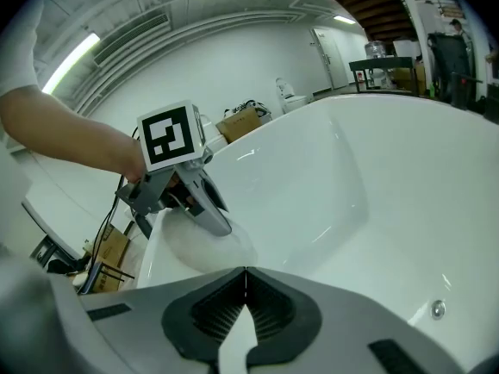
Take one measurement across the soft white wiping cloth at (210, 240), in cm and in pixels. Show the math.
True size ≈ 14.0 cm
Endpoints: (165, 240), (250, 240)
Apparent size = 250 − 165 = 85 px
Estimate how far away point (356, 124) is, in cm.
34.0
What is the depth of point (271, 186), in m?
0.43
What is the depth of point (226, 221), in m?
0.20
